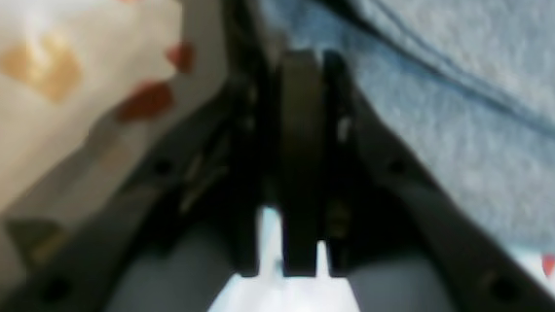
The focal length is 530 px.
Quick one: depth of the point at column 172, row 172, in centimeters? Roughly 9cm
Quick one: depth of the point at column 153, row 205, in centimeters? Roughly 8cm
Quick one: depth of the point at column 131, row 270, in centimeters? Roughly 7cm
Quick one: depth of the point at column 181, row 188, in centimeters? Roughly 8cm
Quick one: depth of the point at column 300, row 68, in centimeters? Roughly 10cm
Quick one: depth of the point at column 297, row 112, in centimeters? Roughly 10cm
